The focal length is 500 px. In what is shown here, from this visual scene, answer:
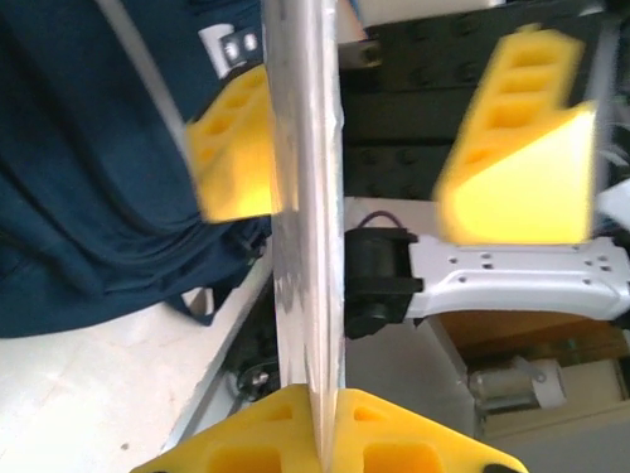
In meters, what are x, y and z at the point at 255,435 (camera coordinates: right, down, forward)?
(-0.009, 0.029, 0.073)

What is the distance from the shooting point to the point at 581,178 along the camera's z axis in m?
0.108

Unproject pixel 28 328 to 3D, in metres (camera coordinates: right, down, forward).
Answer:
(-0.160, 0.051, 0.276)

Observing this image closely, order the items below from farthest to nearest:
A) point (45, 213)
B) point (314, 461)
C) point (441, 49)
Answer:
1. point (45, 213)
2. point (441, 49)
3. point (314, 461)

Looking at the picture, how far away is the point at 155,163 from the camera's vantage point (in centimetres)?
29.7

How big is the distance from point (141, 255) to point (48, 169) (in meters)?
0.078

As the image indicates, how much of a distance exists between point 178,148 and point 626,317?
15.73 inches

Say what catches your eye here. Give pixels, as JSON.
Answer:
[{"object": "packet", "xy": [303, 182]}]

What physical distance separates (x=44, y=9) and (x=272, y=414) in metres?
0.252

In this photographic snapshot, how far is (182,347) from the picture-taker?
39.1 cm

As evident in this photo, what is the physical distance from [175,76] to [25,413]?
219 millimetres

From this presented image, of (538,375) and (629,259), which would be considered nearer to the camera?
(629,259)

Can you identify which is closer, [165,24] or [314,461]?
[314,461]

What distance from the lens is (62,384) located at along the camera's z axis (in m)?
0.303

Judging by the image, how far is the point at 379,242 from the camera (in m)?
0.435

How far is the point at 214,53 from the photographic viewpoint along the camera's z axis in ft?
1.256

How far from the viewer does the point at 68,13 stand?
254 millimetres

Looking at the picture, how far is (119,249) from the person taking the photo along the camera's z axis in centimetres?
29.0
